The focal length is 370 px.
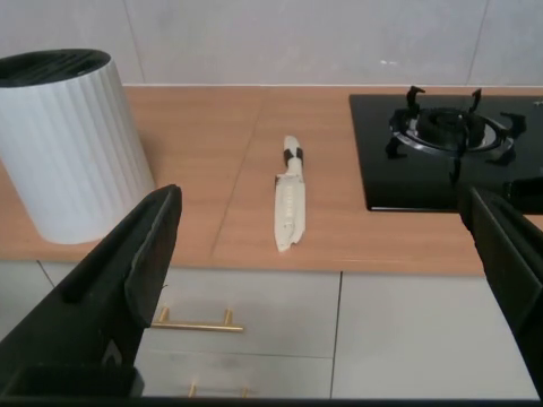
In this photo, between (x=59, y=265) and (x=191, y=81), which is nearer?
(x=59, y=265)

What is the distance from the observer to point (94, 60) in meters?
0.434

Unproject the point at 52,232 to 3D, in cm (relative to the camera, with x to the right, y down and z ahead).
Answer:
(-26.6, 3.5, 46.5)

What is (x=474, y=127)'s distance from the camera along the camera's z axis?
0.656 m

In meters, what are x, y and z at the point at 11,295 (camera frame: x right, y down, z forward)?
(-0.372, 0.133, 0.550)

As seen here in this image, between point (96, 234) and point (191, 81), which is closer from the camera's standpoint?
point (96, 234)

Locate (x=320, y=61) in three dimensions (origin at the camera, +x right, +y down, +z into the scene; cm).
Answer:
(12.0, -34.3, 88.4)

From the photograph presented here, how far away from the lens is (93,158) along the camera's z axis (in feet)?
1.402

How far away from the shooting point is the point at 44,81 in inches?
14.80

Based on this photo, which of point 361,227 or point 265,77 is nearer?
point 361,227

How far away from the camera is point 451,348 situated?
589mm

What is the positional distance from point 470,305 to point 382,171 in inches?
9.34

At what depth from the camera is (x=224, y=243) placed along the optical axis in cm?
47.2

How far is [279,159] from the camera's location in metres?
0.633

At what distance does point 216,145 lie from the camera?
67.9cm

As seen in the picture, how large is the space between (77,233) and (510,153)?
2.262ft

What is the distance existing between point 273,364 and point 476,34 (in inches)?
32.98

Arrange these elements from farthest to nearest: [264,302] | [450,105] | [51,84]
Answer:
[450,105] → [264,302] → [51,84]

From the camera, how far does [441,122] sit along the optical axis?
677 mm

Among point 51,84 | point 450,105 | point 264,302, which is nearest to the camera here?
point 51,84

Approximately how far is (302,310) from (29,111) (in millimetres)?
407

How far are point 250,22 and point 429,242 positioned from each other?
2.139ft

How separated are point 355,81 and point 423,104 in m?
0.198
